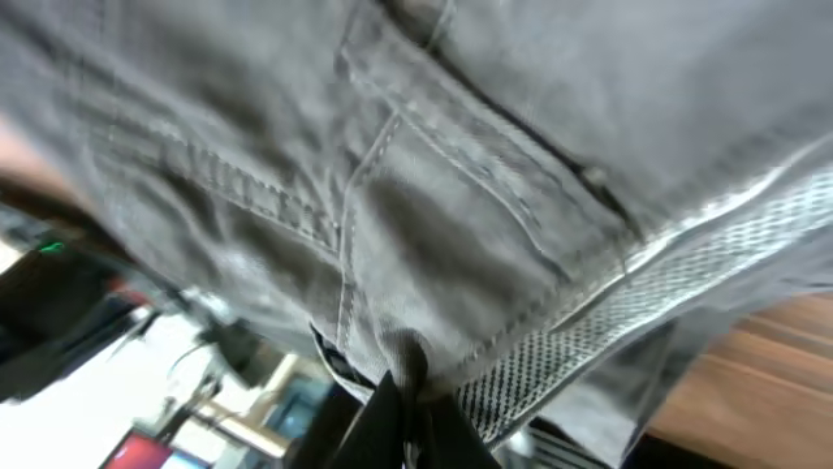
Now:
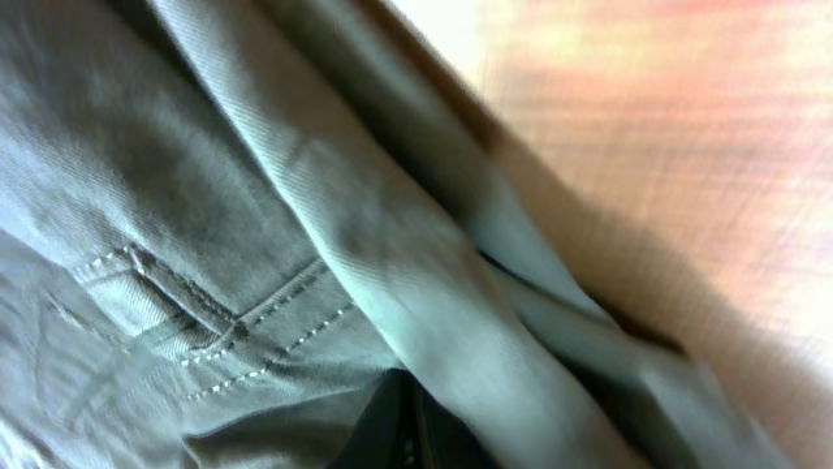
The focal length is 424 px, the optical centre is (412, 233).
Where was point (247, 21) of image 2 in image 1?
out of view
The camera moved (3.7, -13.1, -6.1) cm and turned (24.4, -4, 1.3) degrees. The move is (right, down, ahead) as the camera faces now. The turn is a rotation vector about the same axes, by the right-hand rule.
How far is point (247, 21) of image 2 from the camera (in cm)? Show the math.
In image 1: out of view, so can't triangulate
Estimated depth ≈ 7.2 cm
